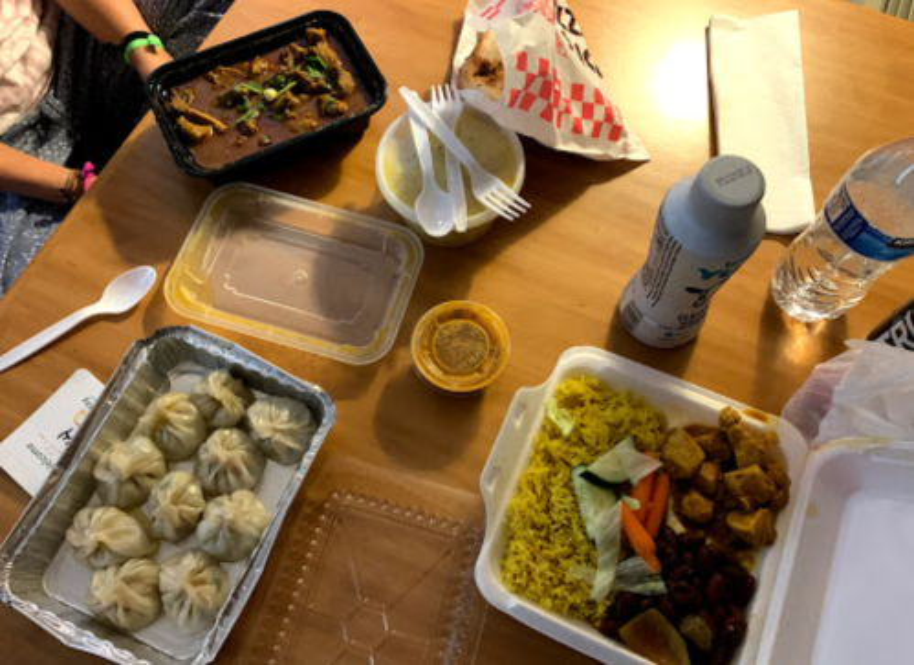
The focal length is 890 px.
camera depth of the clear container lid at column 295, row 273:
767 mm.
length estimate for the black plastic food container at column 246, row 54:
194 mm.
